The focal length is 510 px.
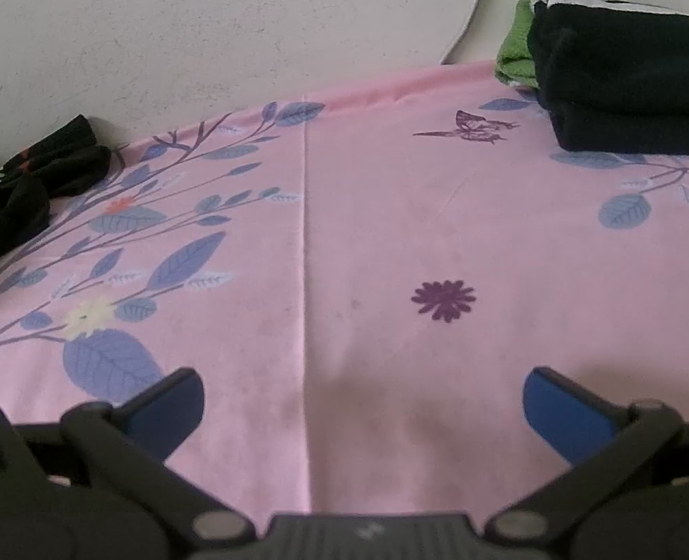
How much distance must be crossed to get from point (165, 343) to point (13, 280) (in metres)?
0.160

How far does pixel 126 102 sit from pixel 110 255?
7.76 inches

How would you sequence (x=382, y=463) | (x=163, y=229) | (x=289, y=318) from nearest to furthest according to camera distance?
(x=382, y=463) → (x=289, y=318) → (x=163, y=229)

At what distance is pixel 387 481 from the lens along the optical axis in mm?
142

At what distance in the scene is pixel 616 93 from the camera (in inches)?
10.36

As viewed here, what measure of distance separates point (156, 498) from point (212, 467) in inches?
3.63

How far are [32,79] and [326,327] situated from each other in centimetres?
38.1

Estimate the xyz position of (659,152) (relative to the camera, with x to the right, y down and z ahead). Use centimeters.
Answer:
(19.3, -7.6, 26.4)

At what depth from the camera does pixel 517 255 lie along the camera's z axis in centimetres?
21.6

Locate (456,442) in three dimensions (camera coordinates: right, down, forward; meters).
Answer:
(0.034, 0.050, 0.149)

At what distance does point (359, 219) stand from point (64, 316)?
0.539ft

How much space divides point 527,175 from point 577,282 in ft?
0.325

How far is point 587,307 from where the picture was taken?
0.181m

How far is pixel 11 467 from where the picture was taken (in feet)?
0.216

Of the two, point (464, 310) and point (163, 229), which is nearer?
point (464, 310)

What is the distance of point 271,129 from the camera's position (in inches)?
15.82

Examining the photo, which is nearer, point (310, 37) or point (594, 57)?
point (594, 57)

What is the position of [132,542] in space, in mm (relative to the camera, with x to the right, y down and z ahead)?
(-28, 35, 57)

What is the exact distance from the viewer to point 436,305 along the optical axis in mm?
200

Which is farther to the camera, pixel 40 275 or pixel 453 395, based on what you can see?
pixel 40 275

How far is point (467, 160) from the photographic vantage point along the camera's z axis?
0.980 feet

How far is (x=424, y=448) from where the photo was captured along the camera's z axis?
14.9 centimetres

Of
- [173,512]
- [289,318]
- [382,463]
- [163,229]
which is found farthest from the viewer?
[163,229]
